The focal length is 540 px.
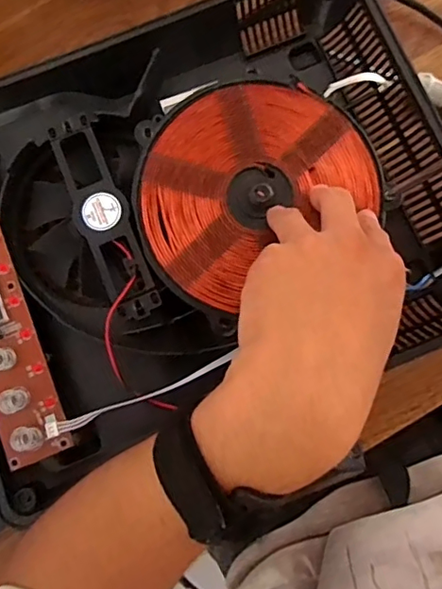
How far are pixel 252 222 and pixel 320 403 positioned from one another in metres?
0.161

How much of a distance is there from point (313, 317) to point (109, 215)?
0.179 meters

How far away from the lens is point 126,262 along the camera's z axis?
0.350 metres

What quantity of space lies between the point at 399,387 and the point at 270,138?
0.634 ft

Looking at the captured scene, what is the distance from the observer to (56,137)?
0.358 m

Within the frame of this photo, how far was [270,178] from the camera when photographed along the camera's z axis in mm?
348

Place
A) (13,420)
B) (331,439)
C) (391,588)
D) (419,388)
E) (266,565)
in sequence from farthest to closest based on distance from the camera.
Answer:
(266,565)
(419,388)
(13,420)
(391,588)
(331,439)

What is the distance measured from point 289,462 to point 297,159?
20.2 cm

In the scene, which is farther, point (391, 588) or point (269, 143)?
point (269, 143)

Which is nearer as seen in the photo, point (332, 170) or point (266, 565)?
point (332, 170)

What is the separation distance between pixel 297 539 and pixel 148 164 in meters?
0.347

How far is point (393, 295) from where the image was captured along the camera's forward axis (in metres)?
0.254

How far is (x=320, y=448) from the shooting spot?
21.3 centimetres

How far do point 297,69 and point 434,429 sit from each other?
35.9 cm

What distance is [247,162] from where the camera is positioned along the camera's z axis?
34.7 cm

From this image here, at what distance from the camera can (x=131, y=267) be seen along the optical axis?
0.349 metres

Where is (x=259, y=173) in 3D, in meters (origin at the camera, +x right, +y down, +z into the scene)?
(0.025, -0.079, 0.347)

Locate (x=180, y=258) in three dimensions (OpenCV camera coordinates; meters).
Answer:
(-0.025, -0.024, 0.344)

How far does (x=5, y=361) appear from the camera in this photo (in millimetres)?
332

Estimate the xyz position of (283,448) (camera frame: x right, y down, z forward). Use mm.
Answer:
(24, 58, 213)

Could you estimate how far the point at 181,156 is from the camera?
34.7 cm

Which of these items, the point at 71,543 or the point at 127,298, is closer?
the point at 71,543

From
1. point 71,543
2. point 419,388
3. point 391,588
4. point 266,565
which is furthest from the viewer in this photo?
point 266,565
